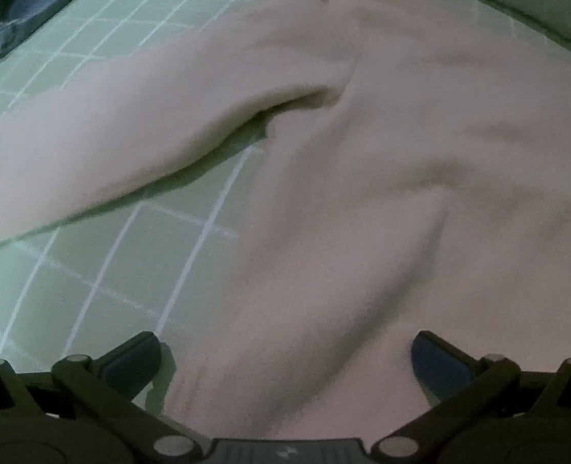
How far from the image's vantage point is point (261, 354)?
0.15 m

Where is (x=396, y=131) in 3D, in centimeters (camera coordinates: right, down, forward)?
(6.3, -5.7, 20.4)

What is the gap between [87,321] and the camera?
15.3 cm

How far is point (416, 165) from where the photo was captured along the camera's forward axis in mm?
193

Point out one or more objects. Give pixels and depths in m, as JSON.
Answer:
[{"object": "light green mat", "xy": [46, 283], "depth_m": 0.160}]

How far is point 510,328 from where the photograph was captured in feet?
0.49

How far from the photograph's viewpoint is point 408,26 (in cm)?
25.7

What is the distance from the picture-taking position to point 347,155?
7.70 inches

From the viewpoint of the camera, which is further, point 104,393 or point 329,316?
point 329,316

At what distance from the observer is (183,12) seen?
0.846ft

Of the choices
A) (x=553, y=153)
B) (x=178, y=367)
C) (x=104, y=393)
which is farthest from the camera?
(x=553, y=153)

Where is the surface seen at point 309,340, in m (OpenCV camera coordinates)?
(0.010, 0.045, 0.153)

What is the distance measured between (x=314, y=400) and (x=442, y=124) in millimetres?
170

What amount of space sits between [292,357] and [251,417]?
31mm

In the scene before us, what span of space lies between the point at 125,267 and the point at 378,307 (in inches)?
4.60

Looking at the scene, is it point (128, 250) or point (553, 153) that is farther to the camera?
point (553, 153)

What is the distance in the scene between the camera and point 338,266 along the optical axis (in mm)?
168

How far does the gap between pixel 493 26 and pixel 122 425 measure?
14.94 inches
